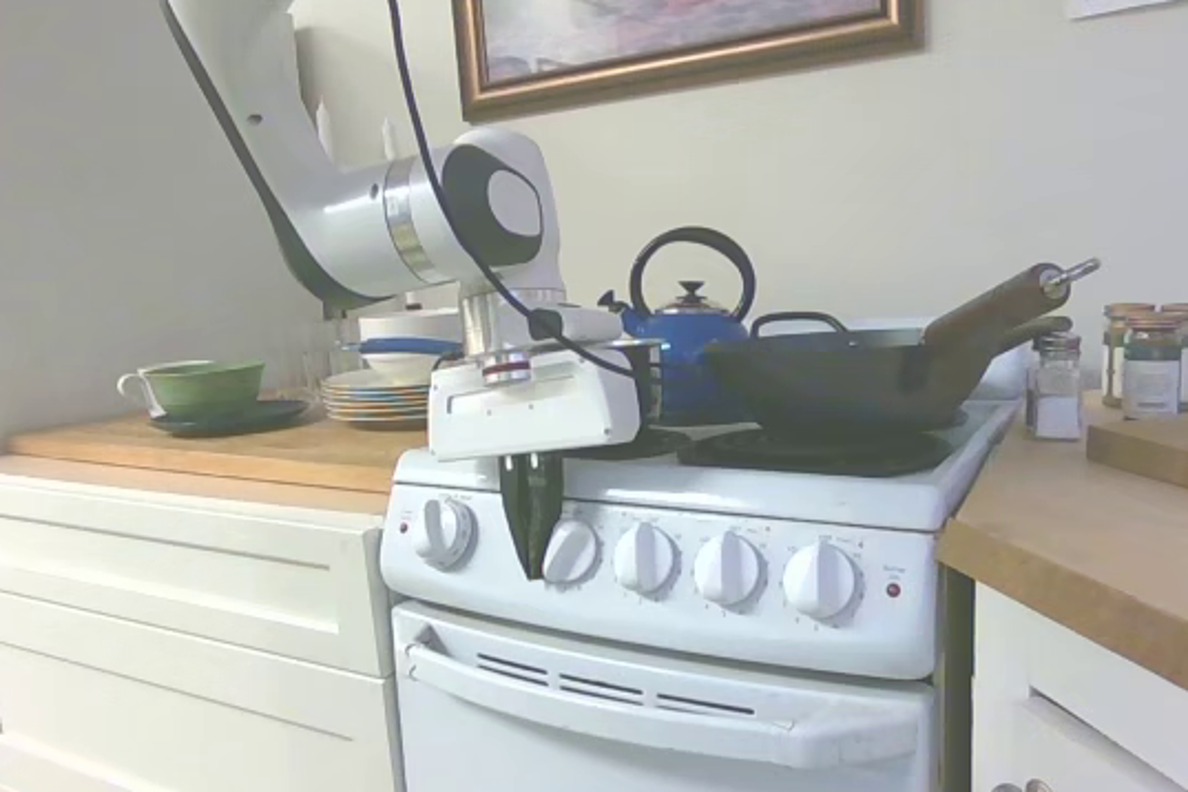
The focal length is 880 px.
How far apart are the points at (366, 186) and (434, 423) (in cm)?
21.7
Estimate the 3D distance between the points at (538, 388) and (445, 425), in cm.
10.6
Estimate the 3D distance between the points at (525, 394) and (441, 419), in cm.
9.5
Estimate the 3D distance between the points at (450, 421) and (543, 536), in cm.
12.9
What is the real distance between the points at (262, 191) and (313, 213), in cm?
3.6
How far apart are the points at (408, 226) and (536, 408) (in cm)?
16.7
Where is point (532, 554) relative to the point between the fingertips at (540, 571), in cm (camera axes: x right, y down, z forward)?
-0.6, -1.6, -0.9
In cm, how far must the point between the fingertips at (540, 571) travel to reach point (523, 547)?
2.4
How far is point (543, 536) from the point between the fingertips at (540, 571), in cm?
3.3
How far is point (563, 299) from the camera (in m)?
0.692
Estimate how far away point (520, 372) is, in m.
0.672
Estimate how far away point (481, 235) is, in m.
0.587
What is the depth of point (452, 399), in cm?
72.7
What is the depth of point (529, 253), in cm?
64.0
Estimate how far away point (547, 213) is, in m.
0.688
